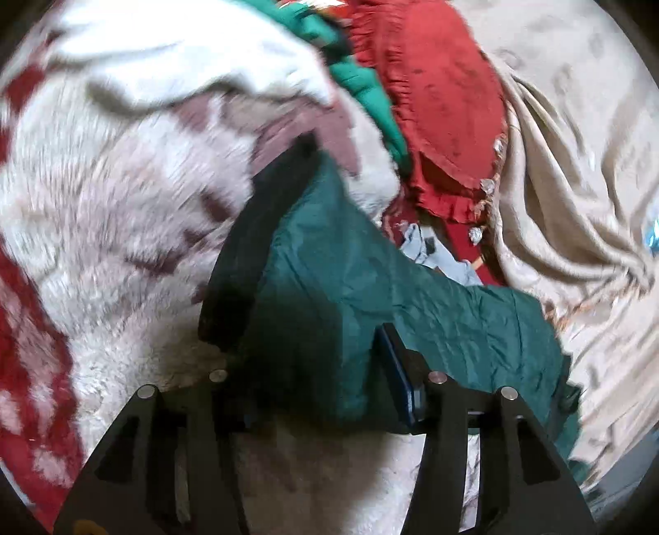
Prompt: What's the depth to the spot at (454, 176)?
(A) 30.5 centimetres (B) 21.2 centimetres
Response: (A)

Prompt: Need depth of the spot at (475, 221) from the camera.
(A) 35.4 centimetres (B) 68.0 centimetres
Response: (A)

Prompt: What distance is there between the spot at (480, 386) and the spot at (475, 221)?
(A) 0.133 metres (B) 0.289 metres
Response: (B)

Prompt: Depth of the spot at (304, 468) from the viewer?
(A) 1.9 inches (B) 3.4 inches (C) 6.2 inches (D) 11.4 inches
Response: (B)

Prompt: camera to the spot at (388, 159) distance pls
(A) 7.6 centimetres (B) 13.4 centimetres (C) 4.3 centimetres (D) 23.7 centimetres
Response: (D)

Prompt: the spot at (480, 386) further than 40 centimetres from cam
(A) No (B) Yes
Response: (A)

